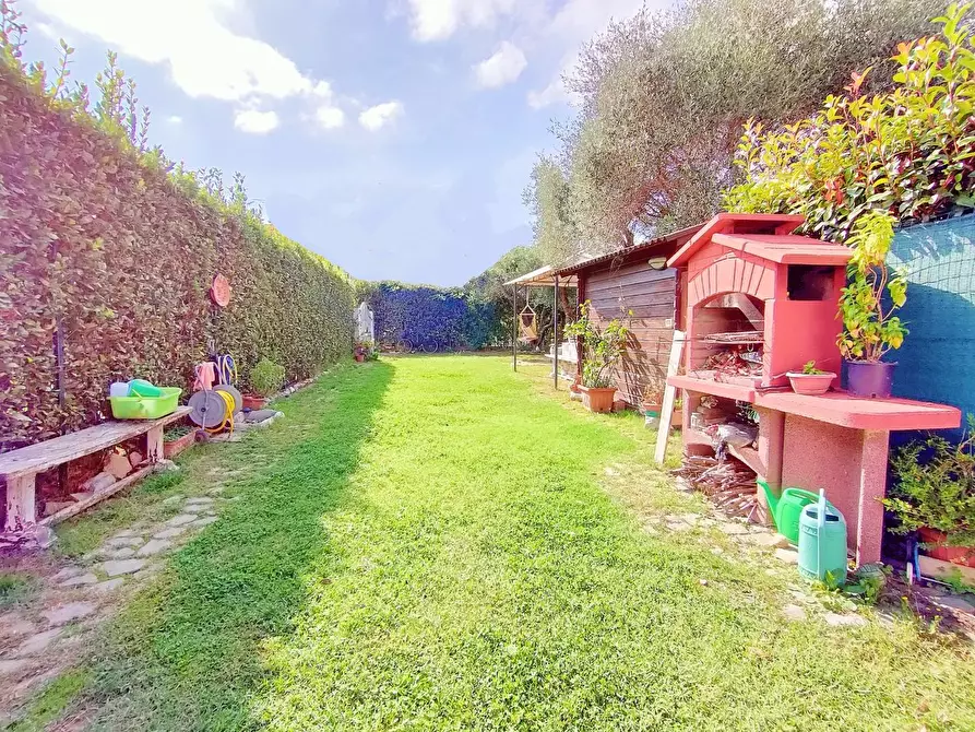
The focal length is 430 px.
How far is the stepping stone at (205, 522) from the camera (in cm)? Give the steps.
Edge pixels: (191, 525), (216, 518)
True span ≈ 17.3 cm
Span in pixels = √((216 - 191)² + (525 - 518)²) = 26 px
Depth = focal length × true span / span in pixels = 430 × 17.3 / 26 = 286.1 cm
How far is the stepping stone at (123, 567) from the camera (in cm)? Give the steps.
Edge pixels: (102, 568), (145, 565)
True span ≈ 22.8 cm
Span in pixels = √((145 - 102)² + (568 - 565)²) = 43 px
Depth = focal length × true span / span in pixels = 430 × 22.8 / 43 = 228.0 cm
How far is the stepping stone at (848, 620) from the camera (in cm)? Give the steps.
Edge pixels: (824, 619), (867, 621)
True span ≈ 19.5 cm
Span in pixels = √((867 - 824)² + (621 - 619)²) = 43 px
Depth = focal length × true span / span in pixels = 430 × 19.5 / 43 = 195.0 cm
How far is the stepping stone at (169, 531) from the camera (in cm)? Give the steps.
Edge pixels: (153, 536), (186, 528)
True span ≈ 21.7 cm
Span in pixels = √((186 - 153)² + (536 - 528)²) = 34 px
Depth = focal length × true span / span in pixels = 430 × 21.7 / 34 = 274.4 cm
